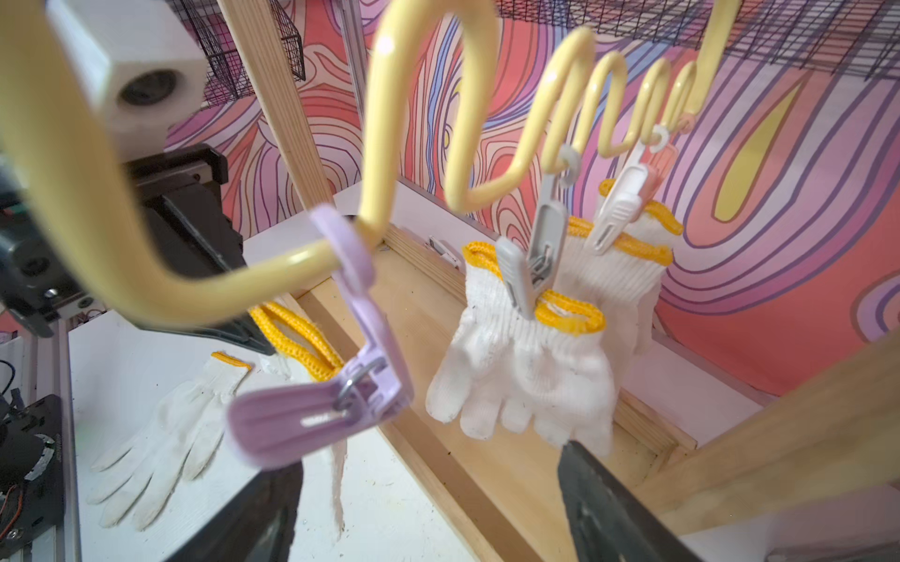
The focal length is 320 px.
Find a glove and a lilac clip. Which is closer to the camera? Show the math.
Glove: at (520, 369), depth ≈ 22.1 cm
Lilac clip: at (273, 447), depth ≈ 6.6 cm
Comparison: 6.6 < 22.1
Closer to the camera: lilac clip
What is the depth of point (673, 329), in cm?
48.9
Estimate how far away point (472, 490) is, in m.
0.365
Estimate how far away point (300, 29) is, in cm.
64.1
